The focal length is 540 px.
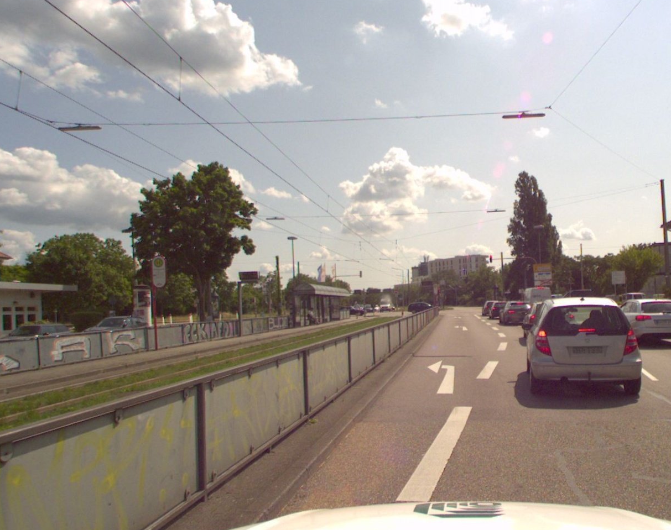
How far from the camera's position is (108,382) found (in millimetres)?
13977

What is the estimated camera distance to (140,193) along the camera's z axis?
46727 mm

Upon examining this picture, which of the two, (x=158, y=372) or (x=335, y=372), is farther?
(x=158, y=372)

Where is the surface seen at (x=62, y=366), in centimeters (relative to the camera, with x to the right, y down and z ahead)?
(-746, 293, 1721)

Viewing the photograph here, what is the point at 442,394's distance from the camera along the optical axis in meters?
8.44

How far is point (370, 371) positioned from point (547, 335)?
438 centimetres

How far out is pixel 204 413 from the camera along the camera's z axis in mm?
4201

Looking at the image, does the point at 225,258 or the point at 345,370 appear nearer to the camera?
the point at 345,370

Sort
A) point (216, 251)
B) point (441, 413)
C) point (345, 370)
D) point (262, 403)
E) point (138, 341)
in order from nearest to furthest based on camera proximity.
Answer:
point (262, 403)
point (441, 413)
point (345, 370)
point (138, 341)
point (216, 251)

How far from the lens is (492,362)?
12.7 m

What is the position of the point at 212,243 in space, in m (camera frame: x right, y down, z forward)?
(-9.19, -1.51, 46.25)

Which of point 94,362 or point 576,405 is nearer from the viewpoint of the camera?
point 576,405

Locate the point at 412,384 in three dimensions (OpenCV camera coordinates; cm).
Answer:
(149, 220, 978)

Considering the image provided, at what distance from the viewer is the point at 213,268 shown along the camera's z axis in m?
46.7

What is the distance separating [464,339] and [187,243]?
29.9 meters

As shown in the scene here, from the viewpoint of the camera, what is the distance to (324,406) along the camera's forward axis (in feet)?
24.1

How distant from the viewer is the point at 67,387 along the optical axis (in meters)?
13.5

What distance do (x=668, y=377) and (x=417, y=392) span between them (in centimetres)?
505

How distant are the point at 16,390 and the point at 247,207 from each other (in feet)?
121

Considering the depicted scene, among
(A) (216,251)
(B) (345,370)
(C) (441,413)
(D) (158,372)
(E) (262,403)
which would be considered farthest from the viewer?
(A) (216,251)

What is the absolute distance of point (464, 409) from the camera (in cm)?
721

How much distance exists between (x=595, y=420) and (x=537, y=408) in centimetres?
102

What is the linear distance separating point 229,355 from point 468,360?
9332 mm
